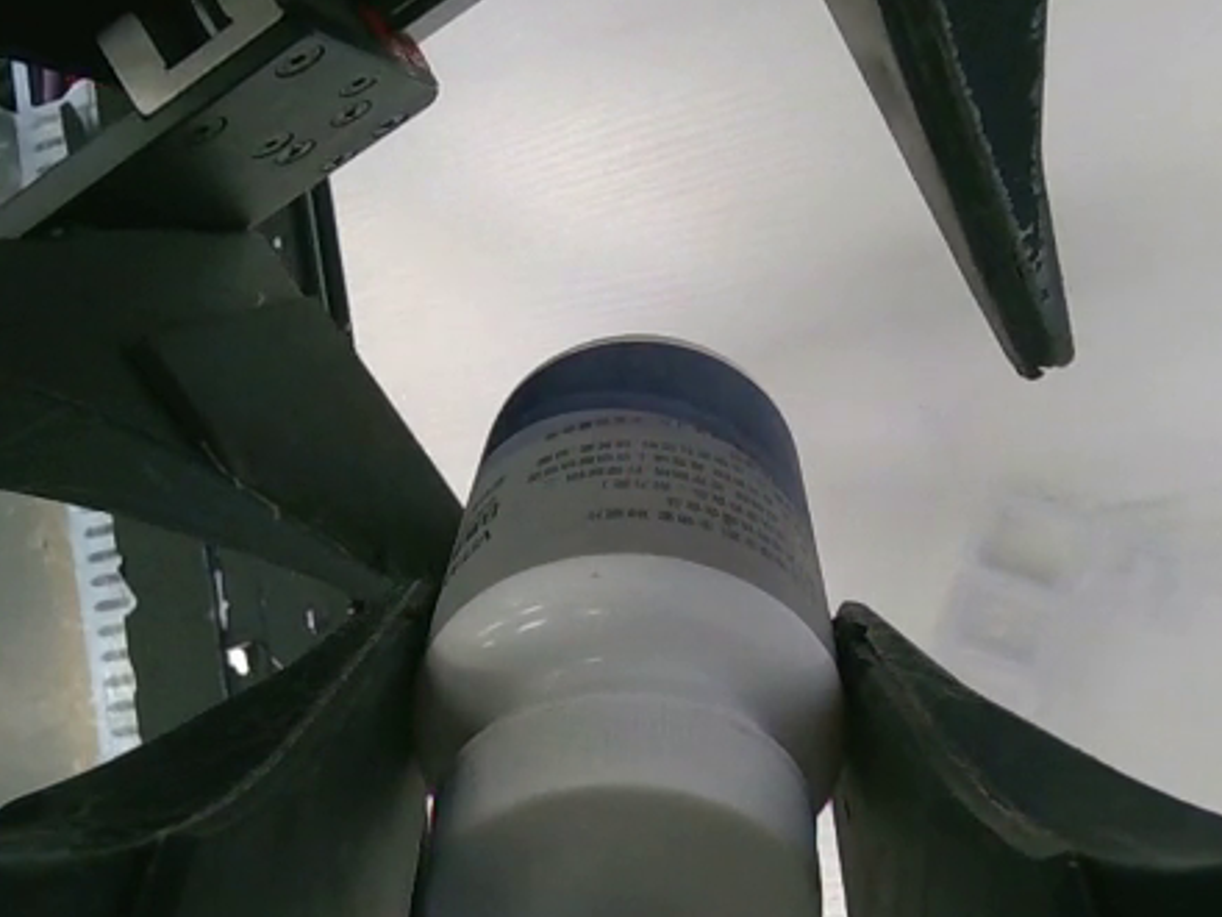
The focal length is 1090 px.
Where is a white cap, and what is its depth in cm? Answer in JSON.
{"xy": [626, 865], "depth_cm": 10.1}
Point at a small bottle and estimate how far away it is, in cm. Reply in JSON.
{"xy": [631, 723], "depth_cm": 10.1}
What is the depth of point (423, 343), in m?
0.443
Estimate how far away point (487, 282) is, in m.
0.438
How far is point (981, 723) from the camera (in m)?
0.098
